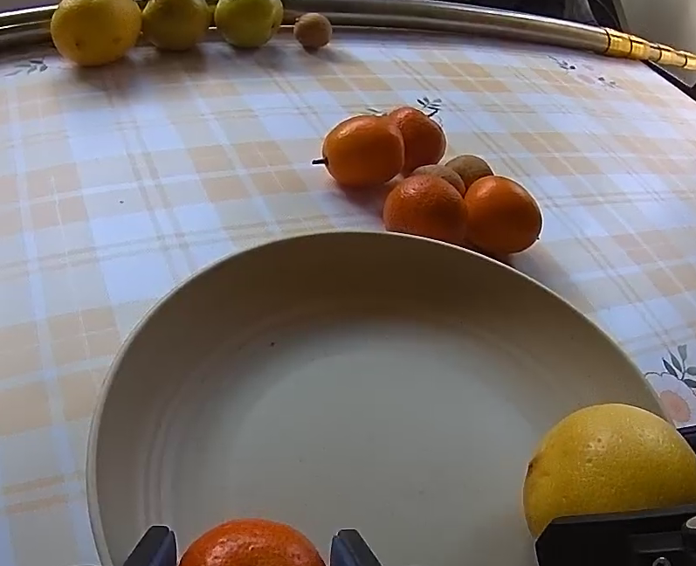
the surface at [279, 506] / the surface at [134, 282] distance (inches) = 4
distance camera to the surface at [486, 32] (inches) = 22
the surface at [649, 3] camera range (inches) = 50
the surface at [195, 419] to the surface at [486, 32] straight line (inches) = 19
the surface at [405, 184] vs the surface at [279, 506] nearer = surface at [279, 506]
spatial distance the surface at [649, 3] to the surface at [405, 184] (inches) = 53
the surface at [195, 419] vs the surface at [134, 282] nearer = surface at [195, 419]
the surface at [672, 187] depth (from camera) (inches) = 17
